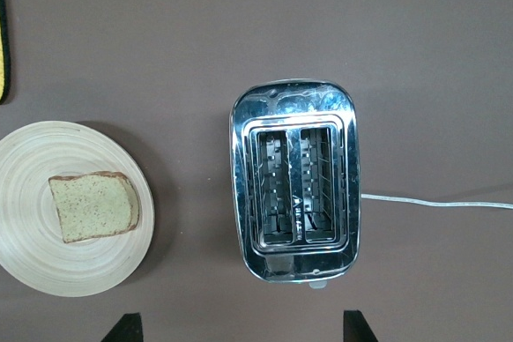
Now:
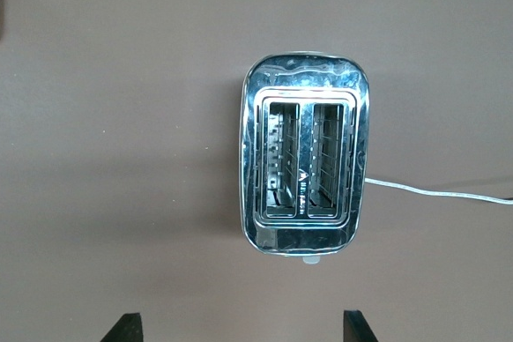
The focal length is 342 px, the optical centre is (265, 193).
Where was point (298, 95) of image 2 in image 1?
[283, 123]
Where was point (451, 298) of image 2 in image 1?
[477, 313]
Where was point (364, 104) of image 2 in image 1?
[351, 125]
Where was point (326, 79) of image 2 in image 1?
[310, 105]
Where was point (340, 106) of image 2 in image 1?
[328, 128]
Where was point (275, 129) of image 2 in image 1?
[271, 155]
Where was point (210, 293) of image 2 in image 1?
[224, 323]
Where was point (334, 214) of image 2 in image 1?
[333, 237]
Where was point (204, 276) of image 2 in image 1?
[217, 305]
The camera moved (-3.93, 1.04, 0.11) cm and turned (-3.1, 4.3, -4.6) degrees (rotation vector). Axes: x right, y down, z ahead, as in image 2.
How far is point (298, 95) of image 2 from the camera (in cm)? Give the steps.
Same point in image 1: (283, 123)
Lens distortion: small
With the camera's turn undone = (283, 123) rotated by (3.1, -4.3, 4.6) degrees = (264, 104)
Parallax in x = 264 - 298 = -34 px
Pixels from centre = 264 - 265 = -1 px
Depth = (focal length * move right - pixels from centre * move ahead) / parallax = (342 * (-3.93) - (-1) * 0.11) / (-34) = (-1344.06 - (-0.11)) / (-34) = -1343.95 / (-34) = 39.5 cm
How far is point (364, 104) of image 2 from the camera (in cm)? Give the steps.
Same point in image 1: (351, 125)
Lens distortion: small
With the camera's turn undone = (351, 125) rotated by (3.1, -4.3, 4.6) degrees = (331, 113)
Parallax in x = 331 - 364 = -33 px
Pixels from centre = 331 - 265 = 66 px
Depth = (focal length * move right - pixels from centre * move ahead) / parallax = (342 * (-3.93) - 66 * 0.11) / (-33) = (-1344.06 - 7.26) / (-33) = -1351.32 / (-33) = 40.9 cm
